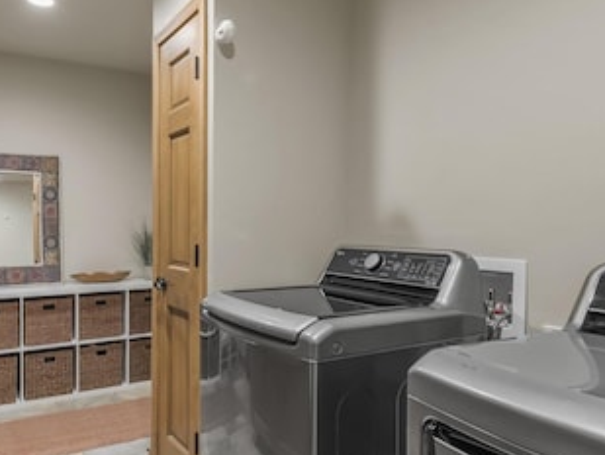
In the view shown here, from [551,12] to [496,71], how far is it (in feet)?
0.71

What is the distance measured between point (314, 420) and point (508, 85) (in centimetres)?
123

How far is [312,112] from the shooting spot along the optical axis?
7.11ft

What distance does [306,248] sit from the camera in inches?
85.2

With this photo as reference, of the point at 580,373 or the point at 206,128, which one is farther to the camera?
the point at 206,128

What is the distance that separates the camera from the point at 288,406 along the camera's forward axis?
1262mm

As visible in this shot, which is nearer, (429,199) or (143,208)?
(429,199)

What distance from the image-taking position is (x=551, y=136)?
1.61 metres

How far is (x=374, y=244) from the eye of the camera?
217cm

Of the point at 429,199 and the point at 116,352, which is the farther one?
the point at 116,352

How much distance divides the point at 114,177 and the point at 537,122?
10.6 feet

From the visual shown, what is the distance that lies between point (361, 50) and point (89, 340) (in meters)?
2.67

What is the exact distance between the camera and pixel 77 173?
12.4ft

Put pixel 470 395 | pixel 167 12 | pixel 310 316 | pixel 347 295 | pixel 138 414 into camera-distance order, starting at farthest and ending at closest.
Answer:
pixel 138 414 → pixel 167 12 → pixel 347 295 → pixel 310 316 → pixel 470 395

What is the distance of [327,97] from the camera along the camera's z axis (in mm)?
2217

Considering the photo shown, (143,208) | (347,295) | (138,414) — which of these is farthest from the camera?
(143,208)

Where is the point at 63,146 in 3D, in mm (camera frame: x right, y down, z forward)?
(-1882, -634, 3702)

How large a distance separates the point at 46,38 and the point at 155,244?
1931 millimetres

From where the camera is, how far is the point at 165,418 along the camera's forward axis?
2284mm

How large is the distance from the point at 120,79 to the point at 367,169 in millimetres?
2704

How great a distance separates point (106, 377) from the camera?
11.6 ft

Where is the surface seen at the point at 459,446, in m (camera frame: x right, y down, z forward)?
(0.24, 0.34, 0.82)

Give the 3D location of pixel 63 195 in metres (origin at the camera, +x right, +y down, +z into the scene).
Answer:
(-1.88, -0.25, 3.70)
